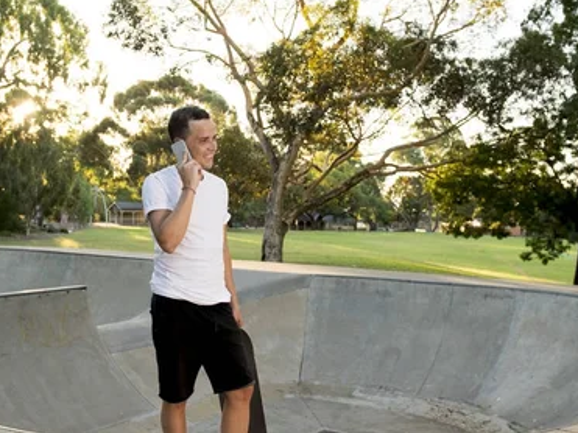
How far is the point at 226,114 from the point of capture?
42.5 m

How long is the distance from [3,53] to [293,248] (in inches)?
826

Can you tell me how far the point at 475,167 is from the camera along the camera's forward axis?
24.6 m

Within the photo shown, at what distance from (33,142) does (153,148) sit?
10527 millimetres

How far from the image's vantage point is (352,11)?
2317 centimetres

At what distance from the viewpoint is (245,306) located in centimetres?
1055

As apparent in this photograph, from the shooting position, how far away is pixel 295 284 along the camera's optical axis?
11255 mm

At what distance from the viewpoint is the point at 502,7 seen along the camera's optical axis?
957 inches

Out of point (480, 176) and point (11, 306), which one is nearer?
point (11, 306)

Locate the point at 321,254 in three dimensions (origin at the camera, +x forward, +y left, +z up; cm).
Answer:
(3269, -155, -186)

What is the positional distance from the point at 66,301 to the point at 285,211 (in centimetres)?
1970

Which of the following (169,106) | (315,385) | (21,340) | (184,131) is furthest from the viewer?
(169,106)

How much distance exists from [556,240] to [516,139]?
3.67 meters

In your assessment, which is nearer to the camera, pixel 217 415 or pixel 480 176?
pixel 217 415

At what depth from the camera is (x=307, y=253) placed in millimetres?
33981

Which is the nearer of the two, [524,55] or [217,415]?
[217,415]

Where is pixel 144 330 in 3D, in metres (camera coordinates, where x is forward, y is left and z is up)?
(9.34, 2.05, -1.62)

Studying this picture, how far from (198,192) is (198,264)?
12.6 inches

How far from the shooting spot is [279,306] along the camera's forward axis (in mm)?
10911

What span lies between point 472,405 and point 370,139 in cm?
1791

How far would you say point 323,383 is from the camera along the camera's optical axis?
32.3 feet

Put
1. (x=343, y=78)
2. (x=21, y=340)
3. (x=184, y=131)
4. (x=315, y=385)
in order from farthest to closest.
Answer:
(x=343, y=78) > (x=315, y=385) > (x=21, y=340) > (x=184, y=131)

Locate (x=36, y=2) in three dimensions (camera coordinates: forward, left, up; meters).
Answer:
(40.37, 15.36, 13.03)
